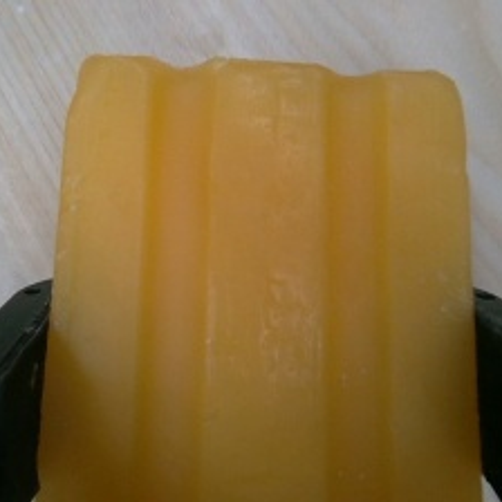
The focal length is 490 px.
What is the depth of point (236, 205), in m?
0.080
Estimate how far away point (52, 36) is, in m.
0.120
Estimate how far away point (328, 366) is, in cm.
7.7
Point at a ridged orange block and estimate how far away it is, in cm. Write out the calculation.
Position in the image: (254, 303)
Edges: (52, 296), (473, 296)
Size in the image = 473 - 52 = 421 px
Actual size ≈ 6.9 cm
Distance from the camera = focal length · actual size / size in the image = 490 · 6.9 / 421 = 8.0 cm
